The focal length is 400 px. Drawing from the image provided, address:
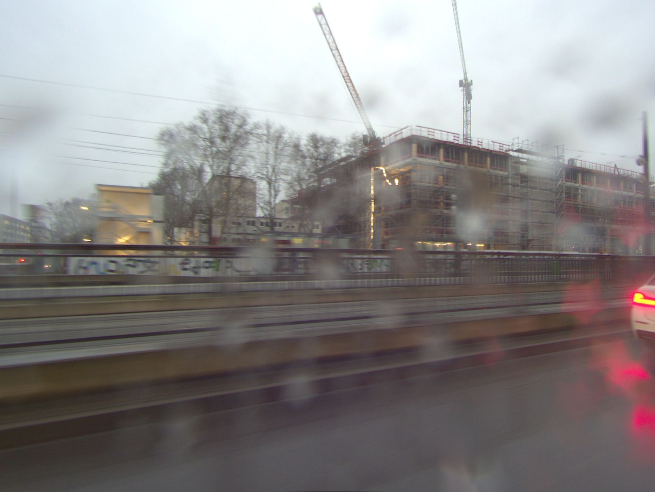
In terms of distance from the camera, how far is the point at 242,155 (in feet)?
37.4

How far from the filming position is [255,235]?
7050 centimetres

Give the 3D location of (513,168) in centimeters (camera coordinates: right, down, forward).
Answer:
(3362, -1340, 7232)

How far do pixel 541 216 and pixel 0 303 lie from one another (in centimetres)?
8287

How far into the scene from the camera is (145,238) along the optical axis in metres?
43.1

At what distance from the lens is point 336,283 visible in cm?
1172

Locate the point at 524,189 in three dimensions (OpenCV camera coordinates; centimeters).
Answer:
(3662, -1008, 7416)

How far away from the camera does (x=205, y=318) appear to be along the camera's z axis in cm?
989

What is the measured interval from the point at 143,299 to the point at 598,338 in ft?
28.9

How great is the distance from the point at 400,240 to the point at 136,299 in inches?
1000

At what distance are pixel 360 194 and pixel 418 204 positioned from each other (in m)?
17.8

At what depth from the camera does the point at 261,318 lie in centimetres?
1050

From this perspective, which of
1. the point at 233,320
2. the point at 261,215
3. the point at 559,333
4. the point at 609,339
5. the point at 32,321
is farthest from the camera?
the point at 261,215

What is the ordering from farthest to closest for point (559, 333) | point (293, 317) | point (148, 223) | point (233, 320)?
point (148, 223) → point (293, 317) → point (233, 320) → point (559, 333)

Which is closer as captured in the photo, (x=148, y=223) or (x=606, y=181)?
(x=606, y=181)

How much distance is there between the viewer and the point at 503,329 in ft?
21.1

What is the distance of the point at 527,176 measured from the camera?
74081mm

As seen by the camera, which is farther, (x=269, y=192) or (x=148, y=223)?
(x=269, y=192)

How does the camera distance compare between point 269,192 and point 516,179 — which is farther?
point 516,179

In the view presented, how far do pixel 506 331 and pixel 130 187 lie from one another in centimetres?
4288

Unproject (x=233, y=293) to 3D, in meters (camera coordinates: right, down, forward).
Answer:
(-2.59, 1.25, 11.18)

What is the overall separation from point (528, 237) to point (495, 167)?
47.0ft

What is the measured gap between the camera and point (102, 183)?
128 feet
